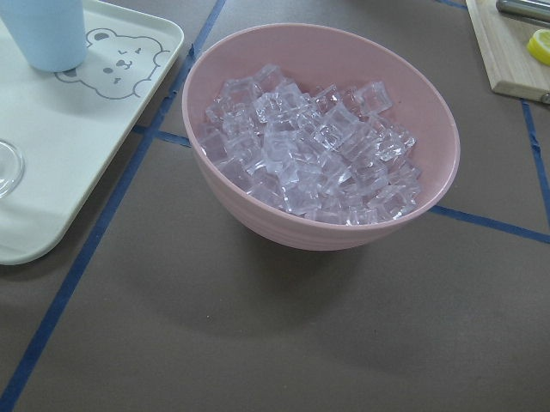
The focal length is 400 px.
the spot at pixel (118, 165) range from camera ... 34.8 centimetres
nearer item, the spot at pixel (113, 132) vs the spot at pixel (39, 269) ... the spot at pixel (39, 269)
the spot at pixel (394, 75) camera range ... 34.3 centimetres
